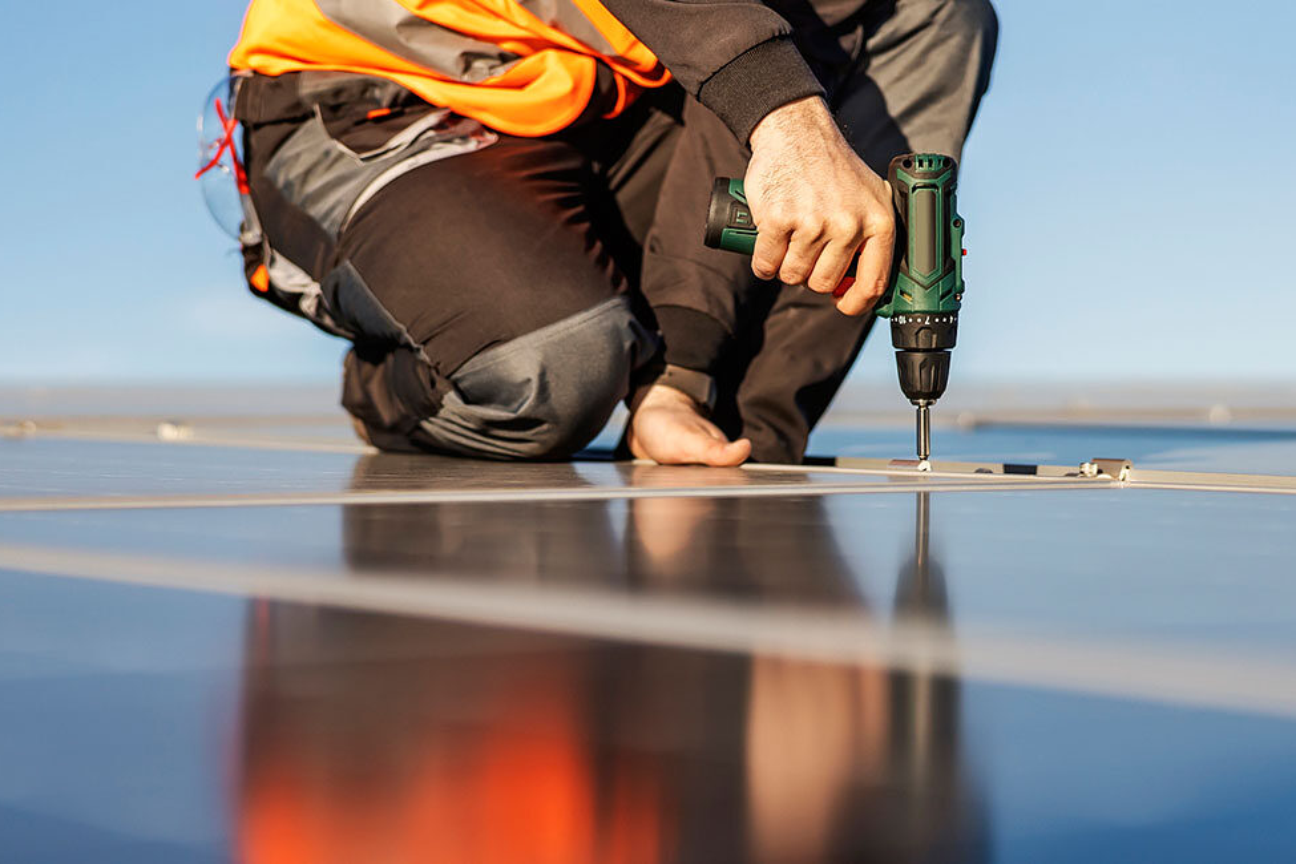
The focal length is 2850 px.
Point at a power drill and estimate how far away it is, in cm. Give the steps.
Location: (911, 274)
Edge pixels: (727, 178), (951, 370)
Size in the image = √((951 − 727)² + (370 − 178)²) = 295 px
Actual size ≈ 21.5 cm
Depth = focal length × actual size / size in the image = 2850 × 21.5 / 295 = 207.7 cm
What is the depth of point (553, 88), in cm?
231.9
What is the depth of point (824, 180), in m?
2.028
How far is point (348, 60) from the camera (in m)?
2.371
